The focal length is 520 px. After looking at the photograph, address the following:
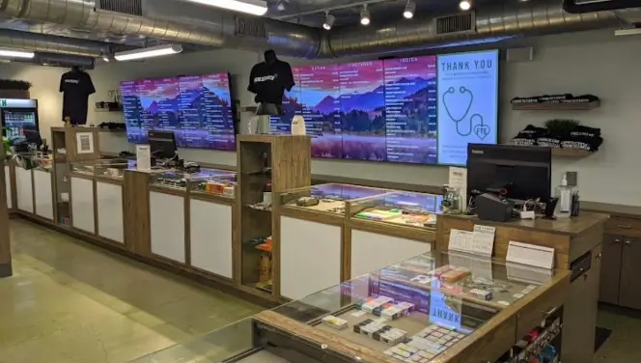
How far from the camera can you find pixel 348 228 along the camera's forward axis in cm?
424

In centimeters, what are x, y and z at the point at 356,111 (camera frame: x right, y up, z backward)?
(48, 93, -689)

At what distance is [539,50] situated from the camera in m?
5.47

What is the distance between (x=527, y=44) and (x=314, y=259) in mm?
3279

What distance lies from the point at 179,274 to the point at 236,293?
3.38 ft

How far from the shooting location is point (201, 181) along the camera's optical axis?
18.8 feet

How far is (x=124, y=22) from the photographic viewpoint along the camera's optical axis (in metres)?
5.00

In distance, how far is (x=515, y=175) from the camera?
3.22m

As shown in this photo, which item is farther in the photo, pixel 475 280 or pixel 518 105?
pixel 518 105

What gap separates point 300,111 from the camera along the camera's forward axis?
24.7 feet

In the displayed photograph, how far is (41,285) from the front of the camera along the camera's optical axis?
5.60m

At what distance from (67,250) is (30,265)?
0.76 metres

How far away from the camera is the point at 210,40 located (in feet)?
18.6

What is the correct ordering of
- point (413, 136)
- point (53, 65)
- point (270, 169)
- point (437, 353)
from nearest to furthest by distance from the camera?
point (437, 353)
point (270, 169)
point (413, 136)
point (53, 65)

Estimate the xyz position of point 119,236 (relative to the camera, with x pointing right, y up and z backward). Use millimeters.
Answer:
(-2634, -714, -6801)

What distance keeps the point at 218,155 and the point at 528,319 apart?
6.97 meters

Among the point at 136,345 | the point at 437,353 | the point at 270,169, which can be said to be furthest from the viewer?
the point at 270,169

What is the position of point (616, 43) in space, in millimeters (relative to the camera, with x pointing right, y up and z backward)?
(2845, 1323, -4996)

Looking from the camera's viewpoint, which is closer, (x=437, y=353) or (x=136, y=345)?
(x=437, y=353)

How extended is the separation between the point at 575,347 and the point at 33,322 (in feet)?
14.2

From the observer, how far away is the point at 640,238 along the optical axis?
4.54 metres

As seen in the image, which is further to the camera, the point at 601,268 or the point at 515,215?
the point at 601,268

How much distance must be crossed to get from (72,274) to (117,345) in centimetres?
223
